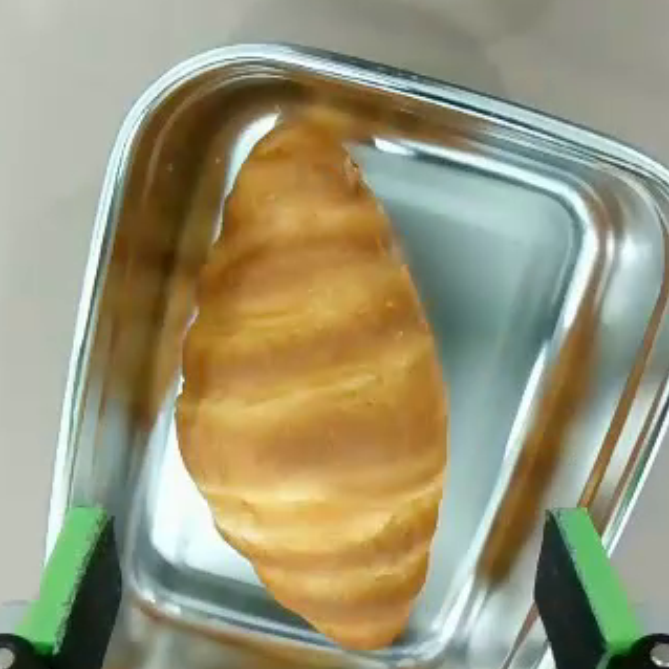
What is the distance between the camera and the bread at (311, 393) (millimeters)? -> 169 millimeters
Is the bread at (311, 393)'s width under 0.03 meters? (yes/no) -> no
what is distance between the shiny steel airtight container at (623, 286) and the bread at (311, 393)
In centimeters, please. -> 8.0 centimeters
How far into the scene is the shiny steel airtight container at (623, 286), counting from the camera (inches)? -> 7.0 inches
